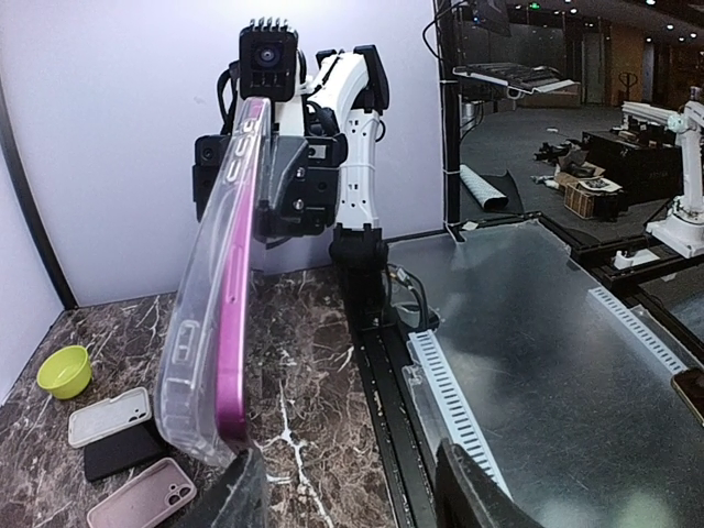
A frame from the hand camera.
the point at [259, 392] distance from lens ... 52 cm
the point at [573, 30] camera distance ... 396 cm
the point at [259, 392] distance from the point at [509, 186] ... 328 cm
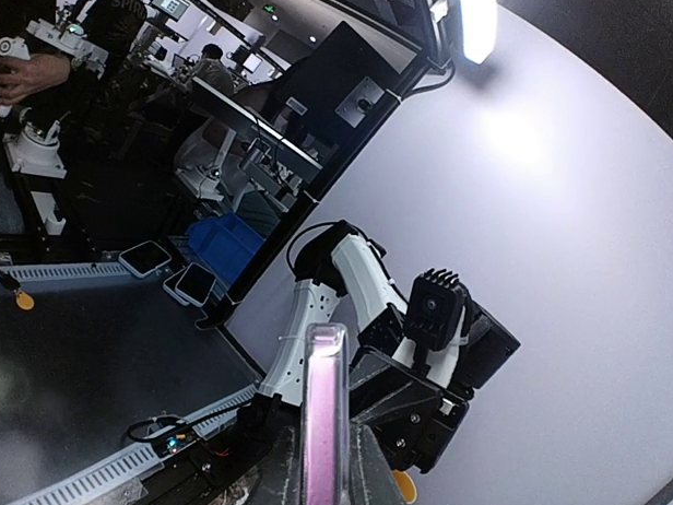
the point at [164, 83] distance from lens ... 305 cm
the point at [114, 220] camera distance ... 212 cm
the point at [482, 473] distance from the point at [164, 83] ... 371 cm
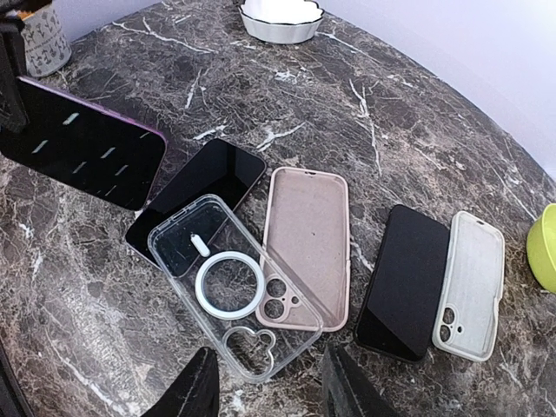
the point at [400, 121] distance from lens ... 35 cm
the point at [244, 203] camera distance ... 28 cm
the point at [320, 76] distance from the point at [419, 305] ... 32 cm
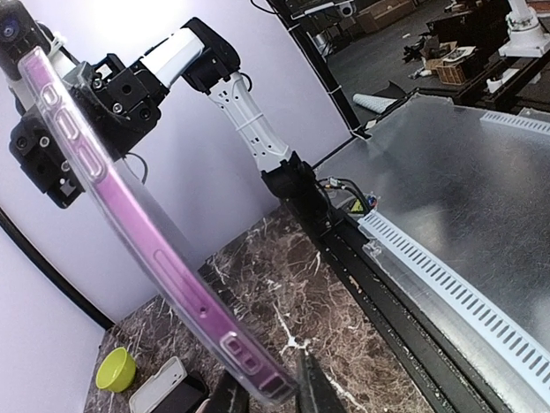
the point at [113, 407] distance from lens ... 49 cm
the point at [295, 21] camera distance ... 68 cm
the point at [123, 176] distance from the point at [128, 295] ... 97 cm
